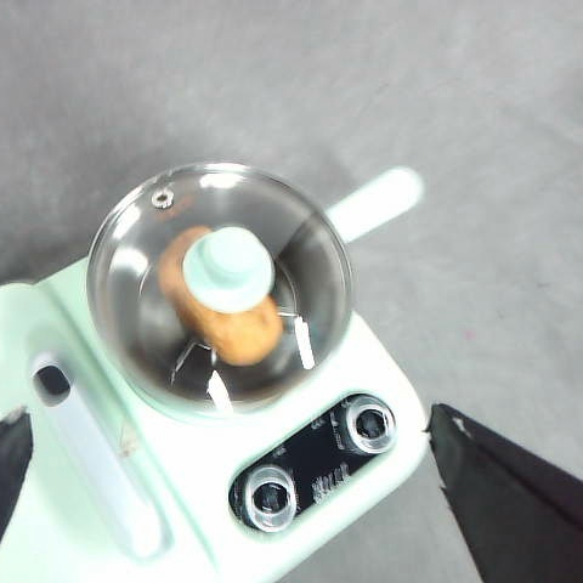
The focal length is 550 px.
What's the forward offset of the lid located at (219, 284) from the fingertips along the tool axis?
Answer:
16.7 cm
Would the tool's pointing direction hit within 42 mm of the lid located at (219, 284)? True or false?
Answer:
True
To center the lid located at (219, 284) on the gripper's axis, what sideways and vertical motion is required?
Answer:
Left: 0.8 cm, down: 2.7 cm
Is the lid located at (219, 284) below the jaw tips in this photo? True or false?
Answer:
False
